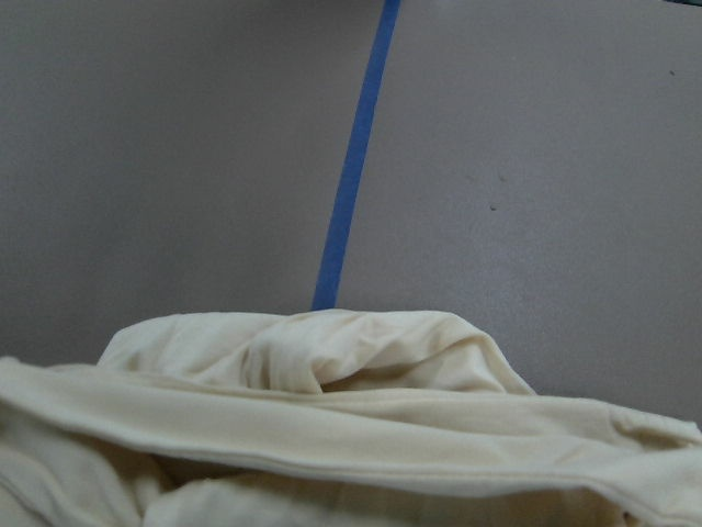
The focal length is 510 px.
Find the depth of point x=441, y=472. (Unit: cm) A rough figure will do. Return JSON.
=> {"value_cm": 16}
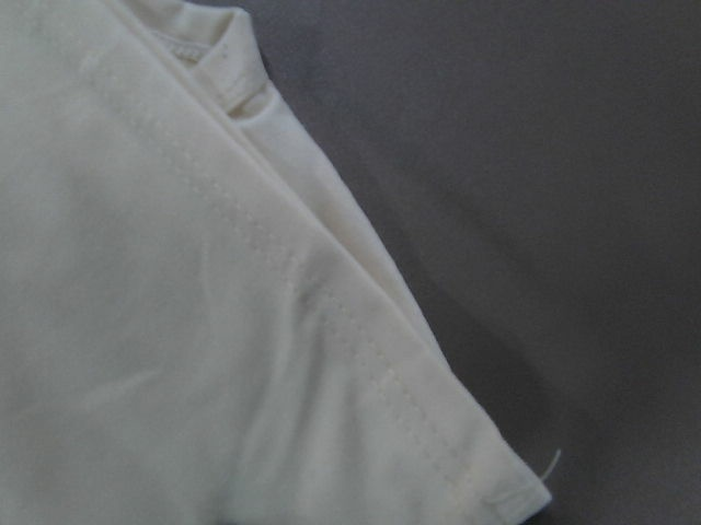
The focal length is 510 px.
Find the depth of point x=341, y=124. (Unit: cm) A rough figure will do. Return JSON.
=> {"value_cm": 14}
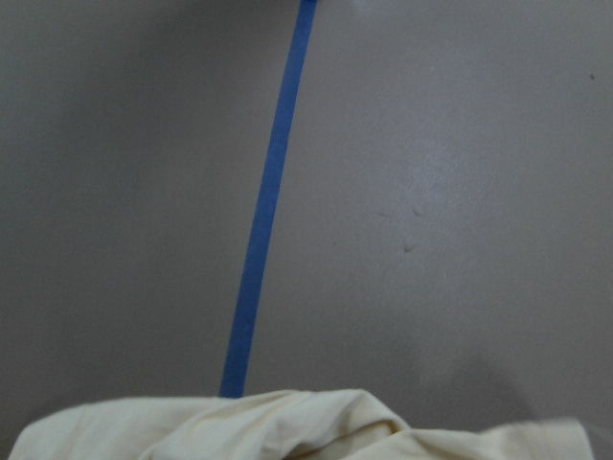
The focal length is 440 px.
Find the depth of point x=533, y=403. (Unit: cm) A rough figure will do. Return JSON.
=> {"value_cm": 20}
